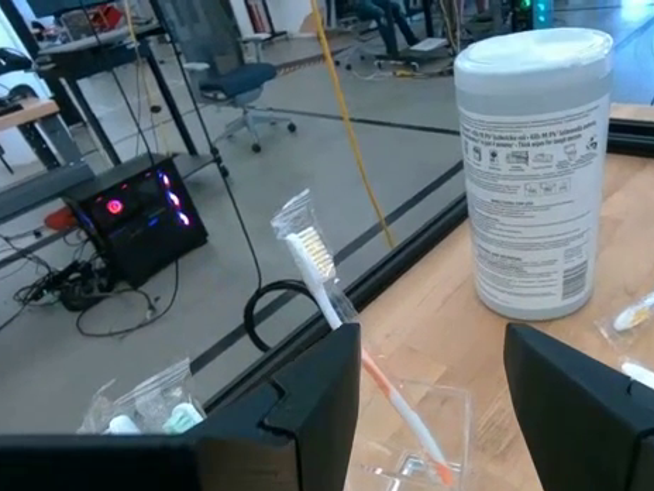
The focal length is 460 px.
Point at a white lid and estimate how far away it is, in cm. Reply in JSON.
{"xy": [564, 54], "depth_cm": 28.7}
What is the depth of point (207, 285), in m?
2.113
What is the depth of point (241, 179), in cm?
303.3
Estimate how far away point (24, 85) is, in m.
2.139
